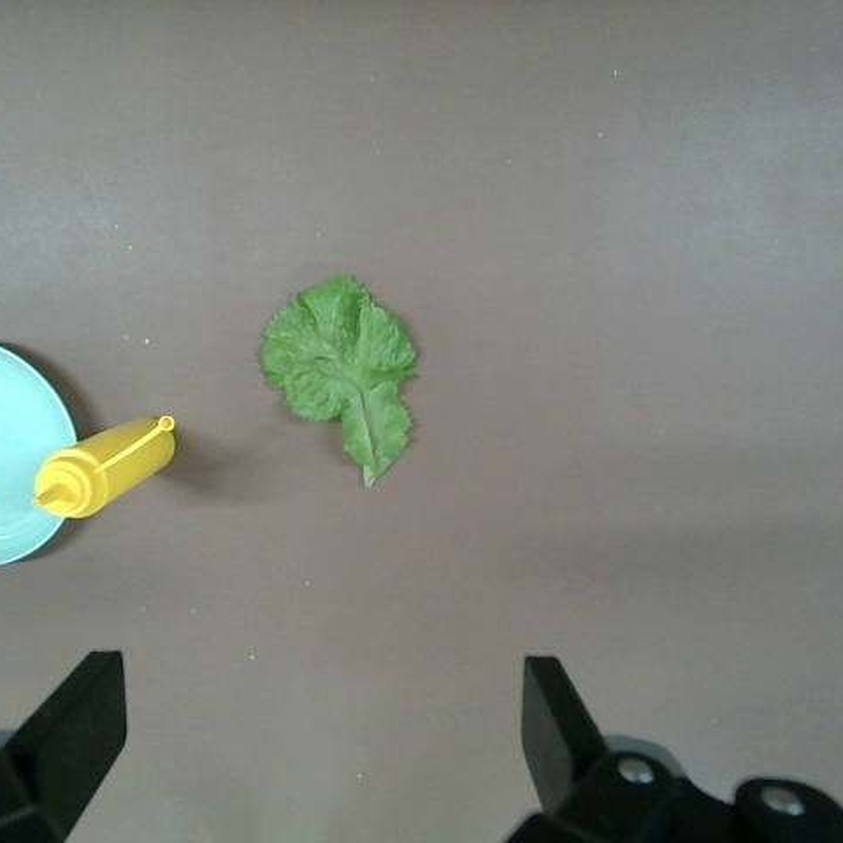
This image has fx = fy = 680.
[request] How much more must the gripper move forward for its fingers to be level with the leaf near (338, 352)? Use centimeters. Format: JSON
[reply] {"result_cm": 40}
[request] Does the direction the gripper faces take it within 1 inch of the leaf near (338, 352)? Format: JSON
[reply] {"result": false}
